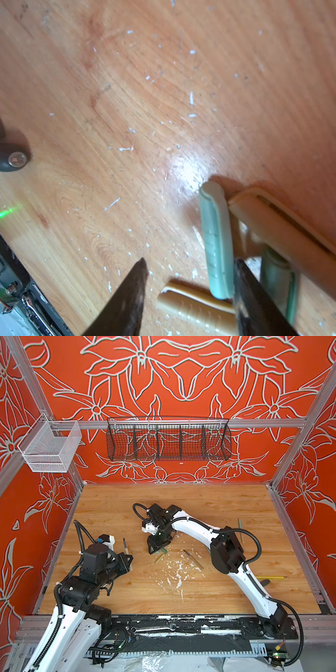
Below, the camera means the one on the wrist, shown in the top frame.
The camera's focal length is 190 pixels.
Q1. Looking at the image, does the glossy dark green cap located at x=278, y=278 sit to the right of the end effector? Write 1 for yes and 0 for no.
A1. 1

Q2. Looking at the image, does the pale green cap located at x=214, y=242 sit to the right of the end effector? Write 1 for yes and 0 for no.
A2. 1

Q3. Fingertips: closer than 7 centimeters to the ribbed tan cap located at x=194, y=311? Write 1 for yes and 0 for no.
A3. 1

